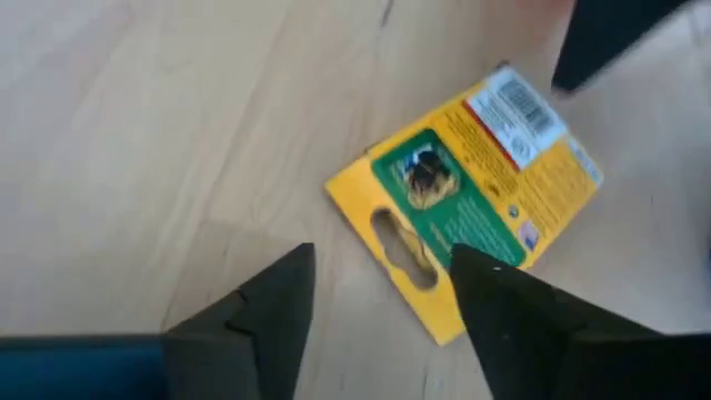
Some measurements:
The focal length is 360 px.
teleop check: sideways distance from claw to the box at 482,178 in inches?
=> right by 1.5
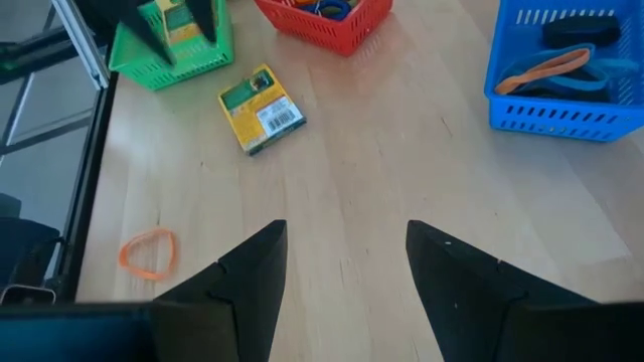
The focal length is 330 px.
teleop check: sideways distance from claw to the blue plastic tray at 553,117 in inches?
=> right by 6.5
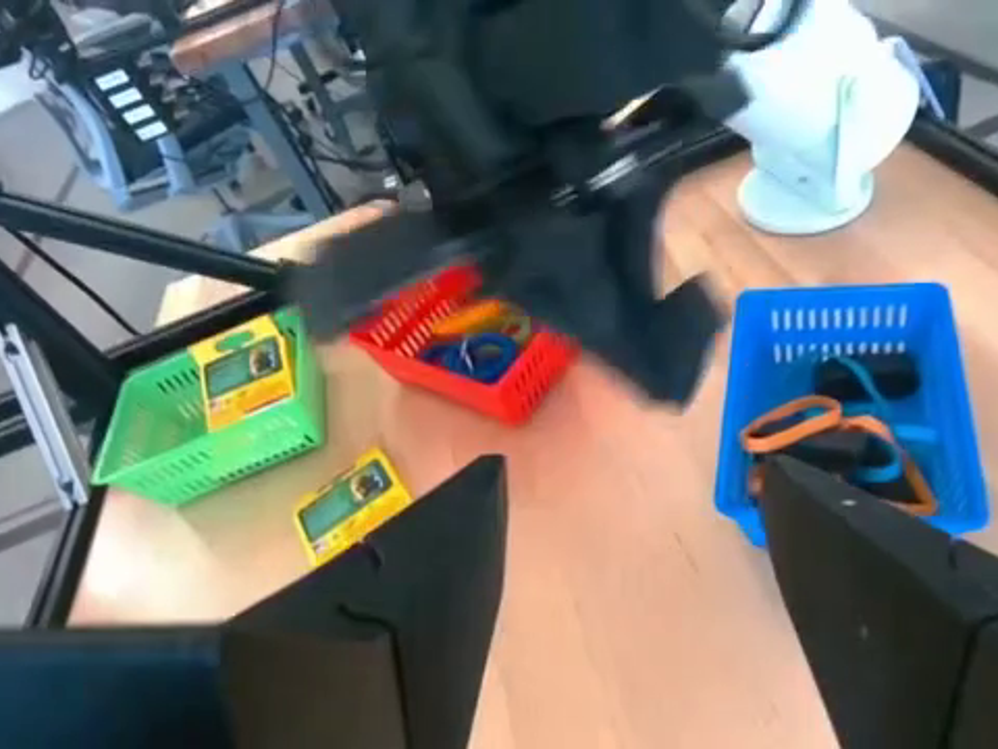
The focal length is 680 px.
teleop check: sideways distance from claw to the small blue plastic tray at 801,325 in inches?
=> right by 4.8
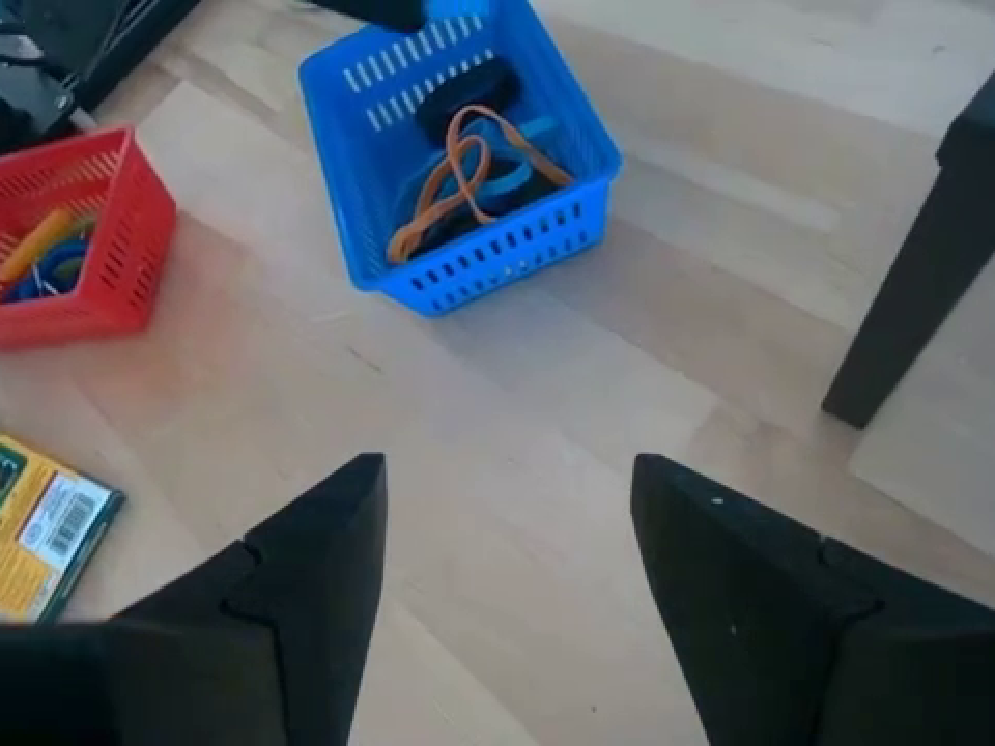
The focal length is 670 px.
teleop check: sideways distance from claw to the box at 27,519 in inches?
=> left by 9.0
